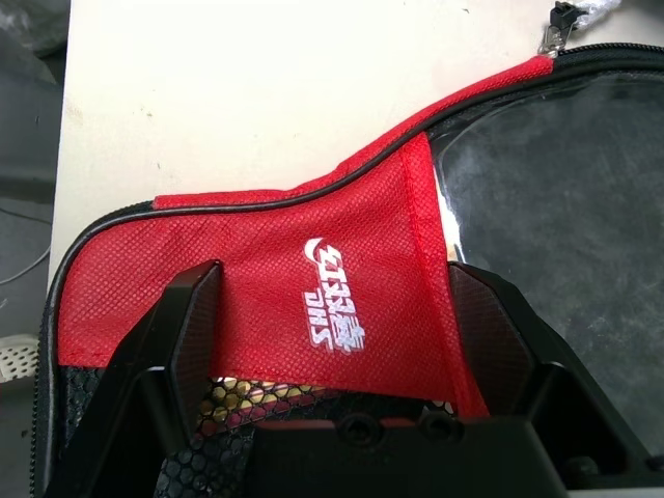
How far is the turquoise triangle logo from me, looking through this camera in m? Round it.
Not in this picture.
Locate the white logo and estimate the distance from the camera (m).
(334,289), 0.12m
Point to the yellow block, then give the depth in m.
Not in view.
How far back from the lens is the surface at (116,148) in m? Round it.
Approx. 0.14m.
